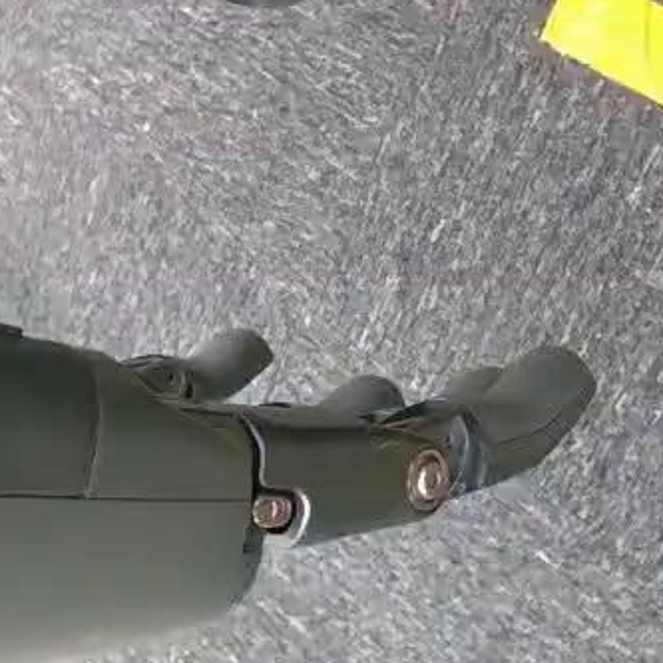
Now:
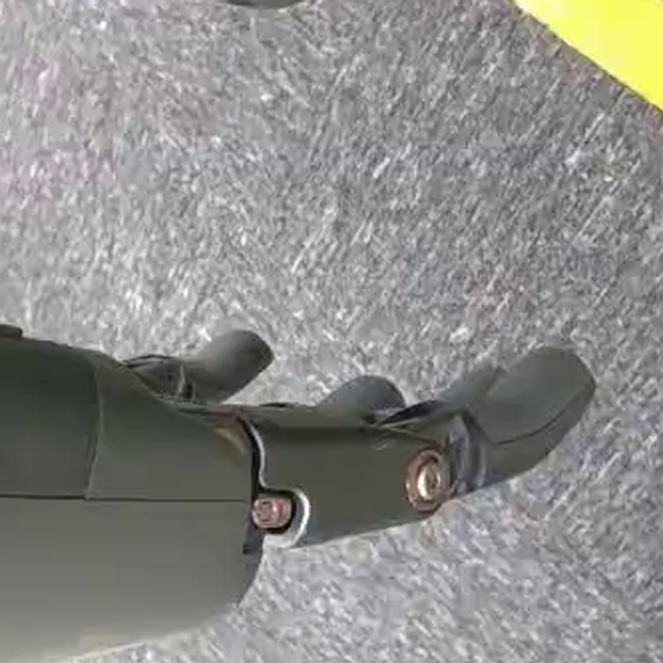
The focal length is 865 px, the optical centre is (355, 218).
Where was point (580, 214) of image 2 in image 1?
[649, 250]
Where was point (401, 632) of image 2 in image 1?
out of view
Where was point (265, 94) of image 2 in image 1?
[313, 172]
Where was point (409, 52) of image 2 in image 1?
[451, 111]
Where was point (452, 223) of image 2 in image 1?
[518, 277]
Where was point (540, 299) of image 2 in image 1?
[620, 344]
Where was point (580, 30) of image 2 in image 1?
[622, 65]
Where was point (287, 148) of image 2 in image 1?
[341, 223]
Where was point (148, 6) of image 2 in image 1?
[188, 103]
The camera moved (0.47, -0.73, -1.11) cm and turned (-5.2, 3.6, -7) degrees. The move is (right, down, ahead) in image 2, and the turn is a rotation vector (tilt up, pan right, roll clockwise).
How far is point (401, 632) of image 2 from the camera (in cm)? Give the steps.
Same point in image 1: out of view, so can't triangulate
Estimated depth ≈ 82.8 cm
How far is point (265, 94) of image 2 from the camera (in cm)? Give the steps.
Same point in image 1: (313, 172)
Lens distortion: small
With the camera's turn undone = (313, 172) rotated by (5.2, -3.6, 7) degrees = (269, 84)
Disparity in y = 84 - 94 = -10 px
Pixels from centre = 84 - 218 = -134 px
Depth = (focal length · move down - pixels from centre · move ahead) / disparity = (865 · (-0.73) - (-134) · (-1.11)) / (-10) = (-631.45 - 148.74) / (-10) = -780.19 / (-10) = 78.0 cm
